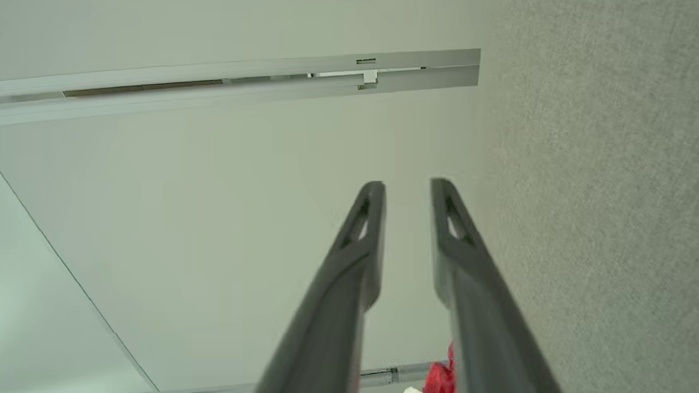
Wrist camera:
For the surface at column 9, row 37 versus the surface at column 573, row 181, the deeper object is the surface at column 9, row 37.
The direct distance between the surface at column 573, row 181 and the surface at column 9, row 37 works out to 89.9 cm.
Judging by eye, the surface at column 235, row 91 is 74.5 cm from the camera.
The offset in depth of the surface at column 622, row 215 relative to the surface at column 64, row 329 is -100.0 cm.
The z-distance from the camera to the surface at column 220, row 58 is 70.4 cm.
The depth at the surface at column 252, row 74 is 72.0 cm.
